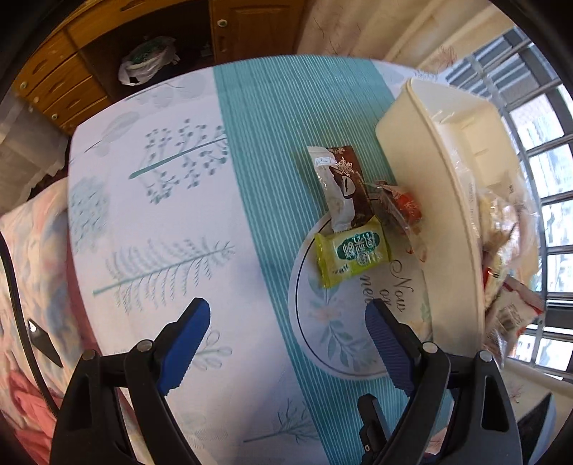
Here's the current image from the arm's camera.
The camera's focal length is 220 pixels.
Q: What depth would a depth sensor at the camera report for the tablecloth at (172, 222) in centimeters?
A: 18.3 centimetres.
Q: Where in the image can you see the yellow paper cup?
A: Can't see any yellow paper cup.
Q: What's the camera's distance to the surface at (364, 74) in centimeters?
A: 22.9 centimetres.
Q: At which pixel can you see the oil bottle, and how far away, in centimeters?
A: Not found.
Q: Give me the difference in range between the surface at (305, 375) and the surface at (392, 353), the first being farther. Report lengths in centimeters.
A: 11.5 centimetres.
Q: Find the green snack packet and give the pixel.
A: (353, 252)
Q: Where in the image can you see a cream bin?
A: (412, 143)
